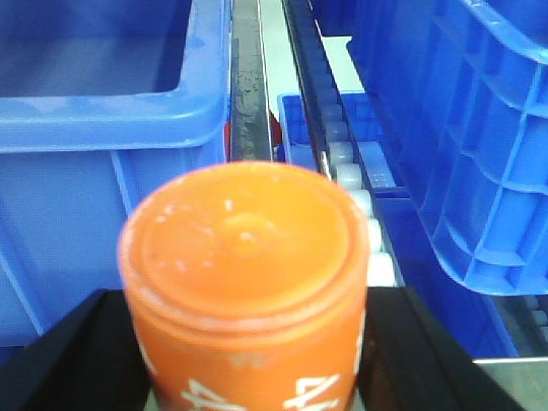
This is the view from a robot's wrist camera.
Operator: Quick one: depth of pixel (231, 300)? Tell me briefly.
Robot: About 7.6 cm from the camera.
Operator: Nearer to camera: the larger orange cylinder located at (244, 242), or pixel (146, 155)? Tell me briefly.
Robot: The larger orange cylinder located at (244, 242).
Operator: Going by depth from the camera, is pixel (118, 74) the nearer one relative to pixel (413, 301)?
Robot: No.
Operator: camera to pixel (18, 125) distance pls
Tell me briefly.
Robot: 17.4 cm.
